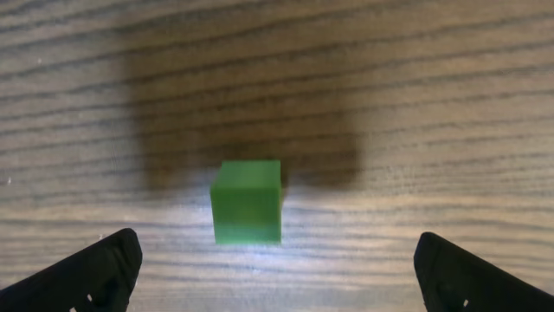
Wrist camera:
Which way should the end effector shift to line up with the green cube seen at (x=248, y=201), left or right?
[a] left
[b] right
[a]
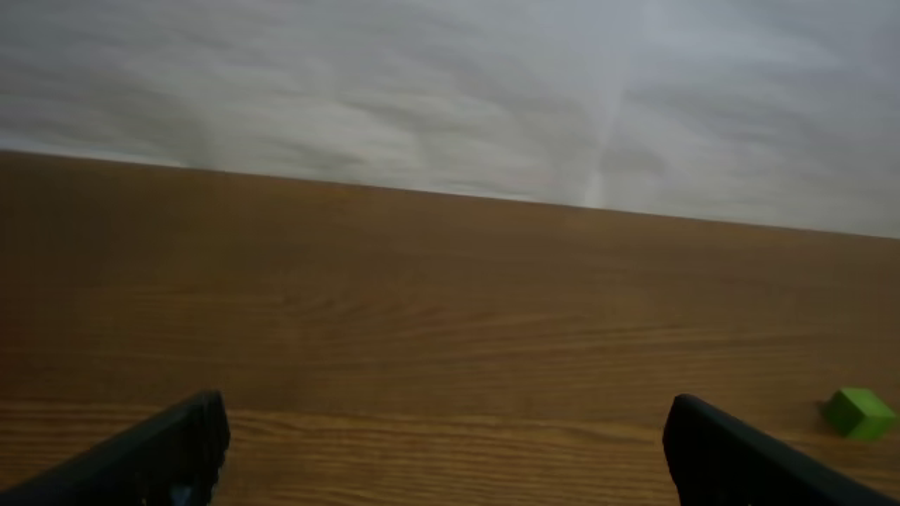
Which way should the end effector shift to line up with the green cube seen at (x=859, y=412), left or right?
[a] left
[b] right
[b]
